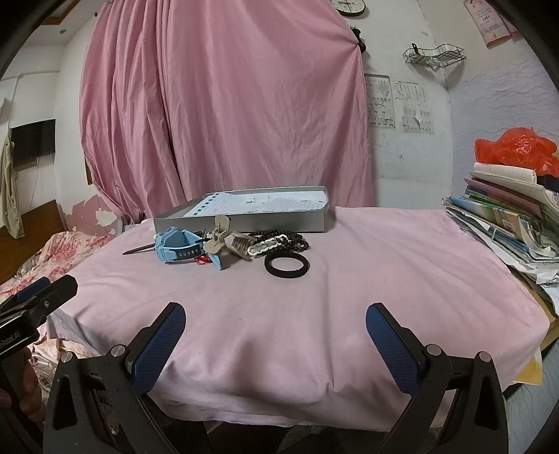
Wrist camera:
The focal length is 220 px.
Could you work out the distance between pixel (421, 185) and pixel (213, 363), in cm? 113.9 cm.
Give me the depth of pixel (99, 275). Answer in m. 0.261 m.
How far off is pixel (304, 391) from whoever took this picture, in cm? 11.0 cm.
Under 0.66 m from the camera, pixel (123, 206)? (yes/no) No.
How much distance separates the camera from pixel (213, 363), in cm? 13.1 cm.
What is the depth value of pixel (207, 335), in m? 0.157 m.
